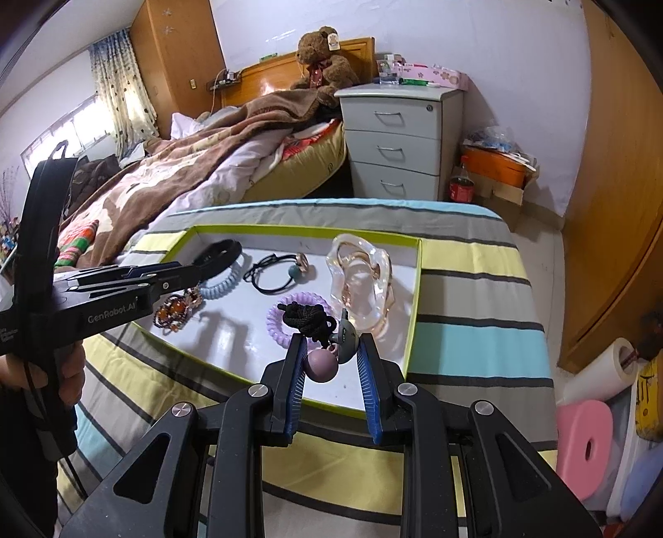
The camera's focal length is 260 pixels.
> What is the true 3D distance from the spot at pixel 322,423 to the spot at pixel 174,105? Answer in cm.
234.2
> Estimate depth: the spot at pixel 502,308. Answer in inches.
7.3
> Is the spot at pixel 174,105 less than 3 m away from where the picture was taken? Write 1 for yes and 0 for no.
1
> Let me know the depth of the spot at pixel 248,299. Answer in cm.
23.5
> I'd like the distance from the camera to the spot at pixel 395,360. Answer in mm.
175
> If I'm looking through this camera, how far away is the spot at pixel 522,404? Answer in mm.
127
